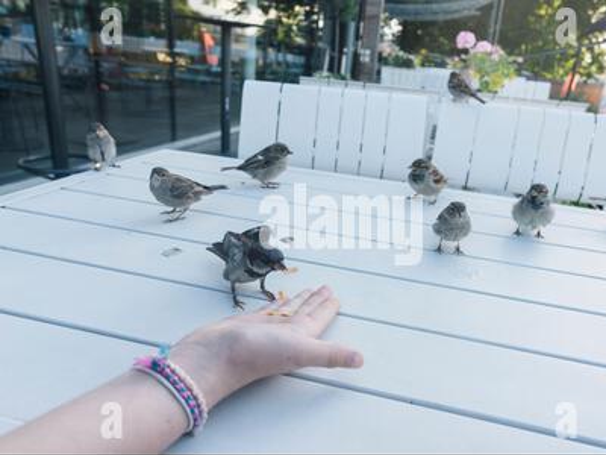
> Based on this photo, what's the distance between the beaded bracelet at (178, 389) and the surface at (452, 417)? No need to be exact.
0.21 metres
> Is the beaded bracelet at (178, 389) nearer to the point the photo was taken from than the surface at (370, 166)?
yes
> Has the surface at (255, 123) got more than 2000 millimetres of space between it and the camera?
no
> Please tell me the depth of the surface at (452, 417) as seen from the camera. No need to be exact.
0.53 metres
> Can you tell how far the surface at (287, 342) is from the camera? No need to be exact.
0.54 metres
